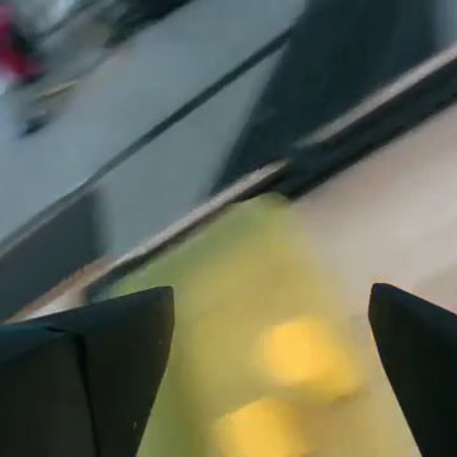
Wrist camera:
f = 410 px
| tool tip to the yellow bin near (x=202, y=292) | 202mm |
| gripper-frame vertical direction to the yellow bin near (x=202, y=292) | down |
